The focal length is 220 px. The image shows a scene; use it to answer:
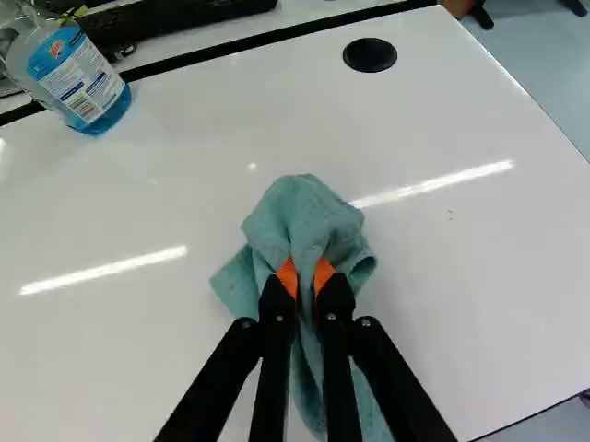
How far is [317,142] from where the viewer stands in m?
0.309

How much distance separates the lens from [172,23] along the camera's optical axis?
0.405 meters

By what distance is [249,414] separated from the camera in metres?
0.196

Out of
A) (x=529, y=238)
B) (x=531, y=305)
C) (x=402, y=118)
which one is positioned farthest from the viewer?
(x=402, y=118)

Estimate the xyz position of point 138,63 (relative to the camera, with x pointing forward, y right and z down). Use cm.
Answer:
(39.3, -30.2, -30.2)

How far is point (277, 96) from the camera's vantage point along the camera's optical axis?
13.65 inches

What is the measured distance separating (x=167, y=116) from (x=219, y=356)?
0.384 meters

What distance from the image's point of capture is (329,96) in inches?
13.38

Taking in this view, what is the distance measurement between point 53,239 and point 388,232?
0.428 meters

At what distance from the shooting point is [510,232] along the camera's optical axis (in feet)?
0.805

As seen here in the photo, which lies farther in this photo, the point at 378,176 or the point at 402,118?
the point at 402,118

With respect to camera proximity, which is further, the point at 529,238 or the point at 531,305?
the point at 529,238

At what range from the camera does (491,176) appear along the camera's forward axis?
27.2 cm

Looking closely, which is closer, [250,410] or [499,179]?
[250,410]

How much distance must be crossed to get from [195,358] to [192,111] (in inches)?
13.67

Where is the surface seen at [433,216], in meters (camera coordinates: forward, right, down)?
(0.259, 0.153, -0.014)

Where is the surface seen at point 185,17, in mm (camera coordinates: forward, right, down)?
(403, -223, -400)

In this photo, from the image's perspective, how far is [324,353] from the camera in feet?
0.350

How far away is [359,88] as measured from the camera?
0.341 meters

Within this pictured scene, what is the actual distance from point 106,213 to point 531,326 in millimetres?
508

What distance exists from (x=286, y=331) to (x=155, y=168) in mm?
313

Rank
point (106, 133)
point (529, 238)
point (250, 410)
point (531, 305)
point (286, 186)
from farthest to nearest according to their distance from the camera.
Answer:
point (106, 133) > point (529, 238) > point (531, 305) > point (250, 410) > point (286, 186)

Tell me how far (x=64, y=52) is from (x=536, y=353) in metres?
0.633
